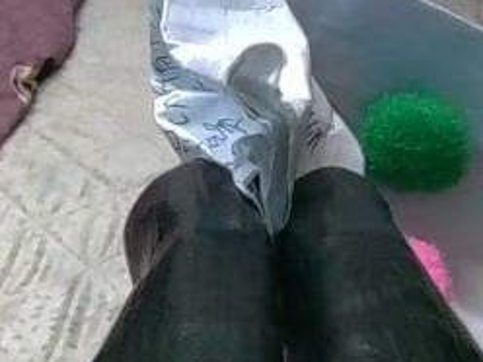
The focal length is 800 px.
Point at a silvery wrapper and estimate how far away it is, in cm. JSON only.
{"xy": [273, 34], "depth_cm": 10.2}
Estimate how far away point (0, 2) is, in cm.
116.3
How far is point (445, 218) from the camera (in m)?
0.15
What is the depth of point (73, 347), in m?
0.63
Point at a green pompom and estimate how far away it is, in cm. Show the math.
Pixel: (417, 139)
Edges: (415, 94), (415, 189)
Span in pixels = 189 - 94 = 95 px
Real span ≈ 1.7 cm
Distance = focal length · real span / span in pixels = 800 · 1.7 / 95 = 14.3 cm
